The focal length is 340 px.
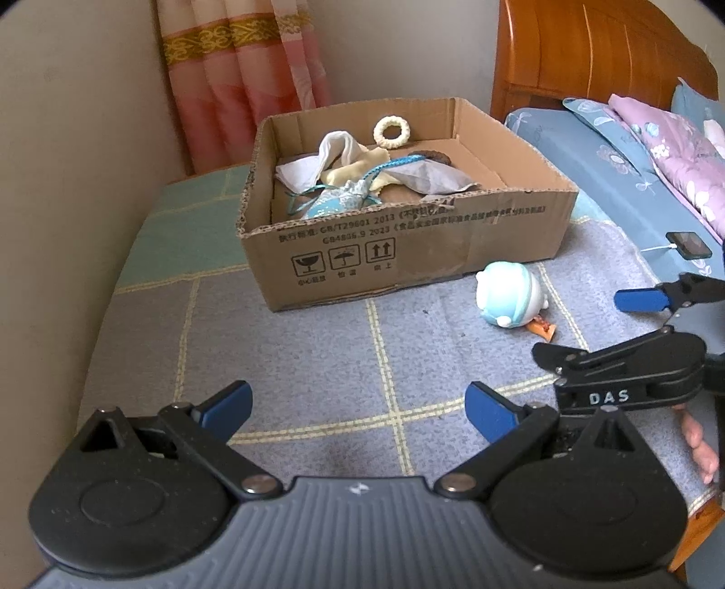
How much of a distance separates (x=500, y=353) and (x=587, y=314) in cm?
9.7

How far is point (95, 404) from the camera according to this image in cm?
20.6

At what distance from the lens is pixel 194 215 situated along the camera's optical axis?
1.159ft

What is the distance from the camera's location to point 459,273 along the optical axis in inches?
10.22

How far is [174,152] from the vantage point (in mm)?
544

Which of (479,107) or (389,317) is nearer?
(389,317)

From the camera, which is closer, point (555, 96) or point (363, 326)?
point (363, 326)

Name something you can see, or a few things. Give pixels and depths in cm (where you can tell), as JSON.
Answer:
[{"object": "blue bedding", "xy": [612, 181], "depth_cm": 60.1}, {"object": "curtain", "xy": [244, 77], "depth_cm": 52.9}, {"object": "cable", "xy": [659, 248]}, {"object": "cream ring", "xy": [392, 132]}, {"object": "cardboard box", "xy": [408, 254], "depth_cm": 23.3}, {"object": "blue cord", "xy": [393, 163]}]

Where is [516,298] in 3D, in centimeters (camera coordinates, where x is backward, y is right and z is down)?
(-20.5, 10.4, -0.4)

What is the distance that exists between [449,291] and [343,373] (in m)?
0.105

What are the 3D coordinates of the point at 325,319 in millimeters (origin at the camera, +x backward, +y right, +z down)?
(-248, -25, 11)

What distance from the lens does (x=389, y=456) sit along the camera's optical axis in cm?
18.2

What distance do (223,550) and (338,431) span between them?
16.0cm

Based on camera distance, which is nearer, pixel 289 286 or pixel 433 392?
pixel 433 392

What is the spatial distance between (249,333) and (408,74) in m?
1.081

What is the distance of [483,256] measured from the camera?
0.249m

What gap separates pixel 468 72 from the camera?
0.943m

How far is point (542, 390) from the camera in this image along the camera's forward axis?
0.654ft
